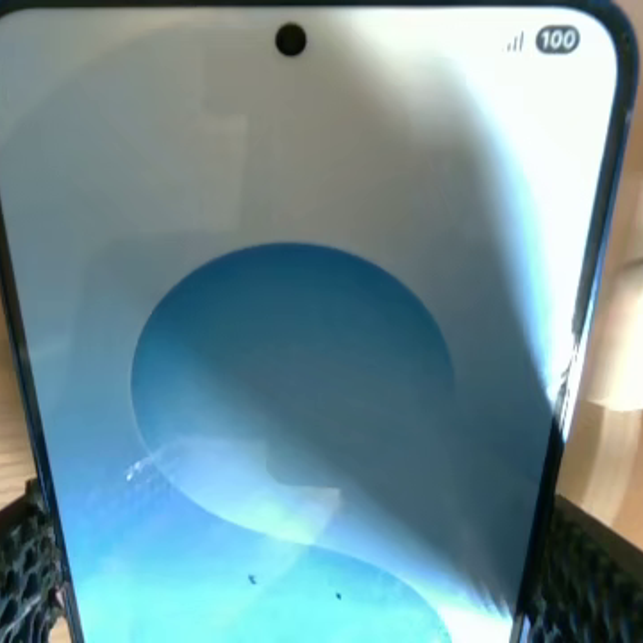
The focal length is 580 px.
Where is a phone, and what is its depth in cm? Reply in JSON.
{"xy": [300, 184], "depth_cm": 6.7}
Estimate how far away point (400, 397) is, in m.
0.076
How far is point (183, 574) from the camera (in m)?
0.086
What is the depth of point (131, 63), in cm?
6.3
